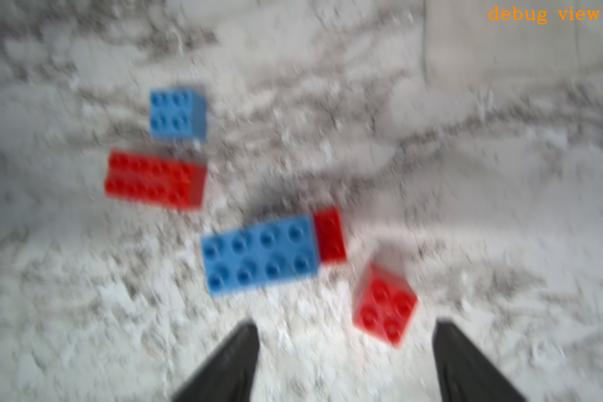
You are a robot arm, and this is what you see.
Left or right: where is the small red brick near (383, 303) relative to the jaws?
right
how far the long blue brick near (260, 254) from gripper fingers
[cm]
7.0
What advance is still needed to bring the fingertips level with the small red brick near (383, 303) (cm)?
5.0
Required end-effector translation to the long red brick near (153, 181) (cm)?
13.9 left, 1.0 up and 10.9 forward
